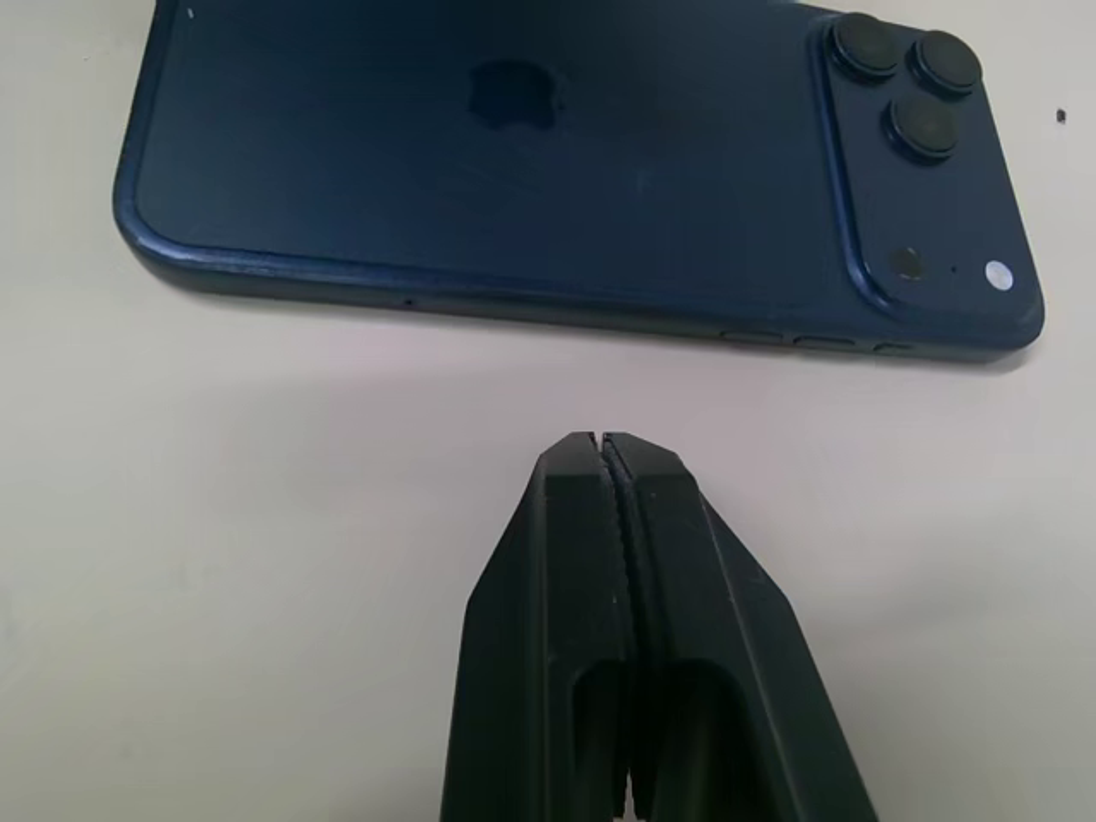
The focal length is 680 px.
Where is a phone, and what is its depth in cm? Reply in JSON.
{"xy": [819, 209], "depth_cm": 13.8}
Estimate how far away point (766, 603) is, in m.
0.063
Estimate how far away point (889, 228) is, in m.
0.138
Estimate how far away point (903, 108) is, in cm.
14.7
